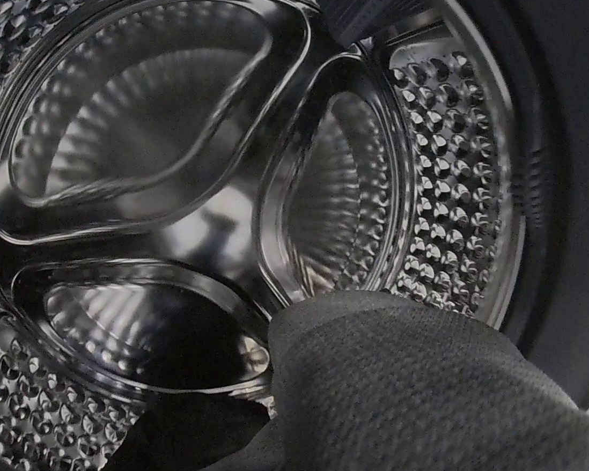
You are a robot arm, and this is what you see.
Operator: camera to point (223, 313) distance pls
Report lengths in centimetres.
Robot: 30.8 centimetres
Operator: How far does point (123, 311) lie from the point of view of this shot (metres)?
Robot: 0.276 metres
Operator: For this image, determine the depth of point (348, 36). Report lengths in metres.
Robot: 0.234 metres
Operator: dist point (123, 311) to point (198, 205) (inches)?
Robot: 5.7 inches
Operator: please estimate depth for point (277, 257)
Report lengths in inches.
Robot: 12.2 inches
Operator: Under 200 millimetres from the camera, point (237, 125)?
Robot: No
